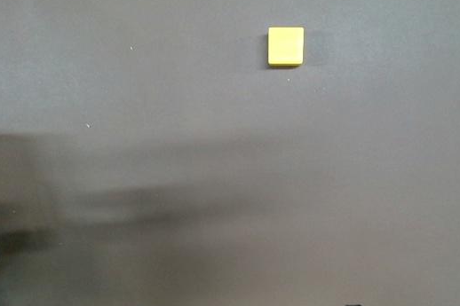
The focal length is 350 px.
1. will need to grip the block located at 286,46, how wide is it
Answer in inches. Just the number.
2.1
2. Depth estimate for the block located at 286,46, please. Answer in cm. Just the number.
49.7
